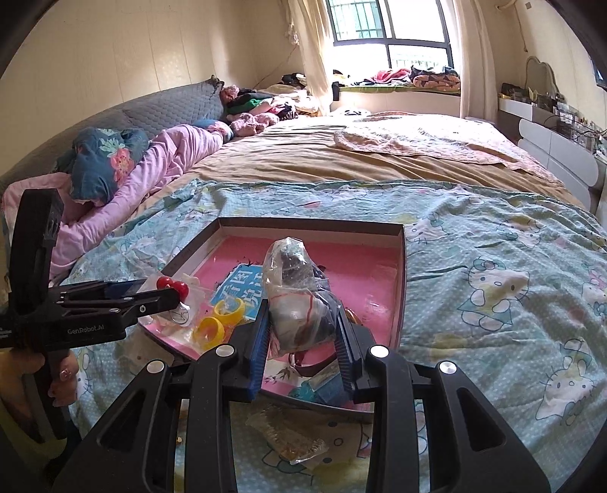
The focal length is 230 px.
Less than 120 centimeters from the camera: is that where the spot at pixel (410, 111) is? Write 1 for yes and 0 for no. 0
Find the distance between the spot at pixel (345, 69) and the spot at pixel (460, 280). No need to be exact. roughly 3.28 meters
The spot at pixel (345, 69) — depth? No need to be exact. roughly 2.38 meters
